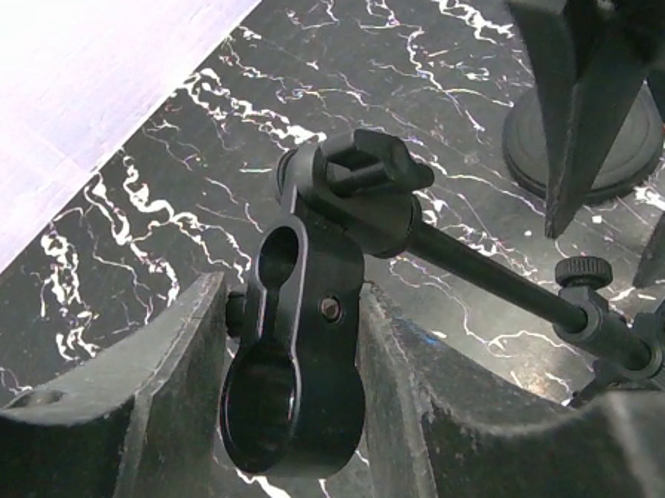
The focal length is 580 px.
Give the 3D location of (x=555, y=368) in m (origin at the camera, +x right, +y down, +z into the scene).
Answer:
(0.151, 0.081, 0.407)

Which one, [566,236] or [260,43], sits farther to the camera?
[260,43]

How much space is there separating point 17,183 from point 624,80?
0.574 metres

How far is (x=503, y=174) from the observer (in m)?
0.476

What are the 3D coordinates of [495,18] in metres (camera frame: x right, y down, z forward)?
(0.152, -0.216, 0.542)

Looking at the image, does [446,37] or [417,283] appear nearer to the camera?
[417,283]

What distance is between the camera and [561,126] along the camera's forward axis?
0.683ft

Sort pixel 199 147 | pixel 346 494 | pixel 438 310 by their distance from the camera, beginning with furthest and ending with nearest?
pixel 199 147 → pixel 438 310 → pixel 346 494

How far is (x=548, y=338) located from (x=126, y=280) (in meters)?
0.381

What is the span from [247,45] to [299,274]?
566 millimetres

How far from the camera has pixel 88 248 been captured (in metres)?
0.595

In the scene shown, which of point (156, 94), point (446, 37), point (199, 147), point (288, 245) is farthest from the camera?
point (156, 94)

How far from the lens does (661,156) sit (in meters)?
0.441

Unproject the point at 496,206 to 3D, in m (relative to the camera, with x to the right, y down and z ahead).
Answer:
(0.129, -0.034, 0.467)

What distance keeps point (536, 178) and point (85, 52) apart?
1.453 ft

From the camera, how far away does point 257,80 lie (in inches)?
24.03

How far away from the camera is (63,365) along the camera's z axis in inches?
21.46

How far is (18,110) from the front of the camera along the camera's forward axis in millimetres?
547

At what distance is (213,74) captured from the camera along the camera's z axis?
2.095 ft

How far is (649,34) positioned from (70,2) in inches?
20.20

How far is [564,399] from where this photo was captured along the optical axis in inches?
15.67

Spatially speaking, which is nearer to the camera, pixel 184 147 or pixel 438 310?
pixel 438 310

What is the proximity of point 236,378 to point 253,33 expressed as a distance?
0.584 meters
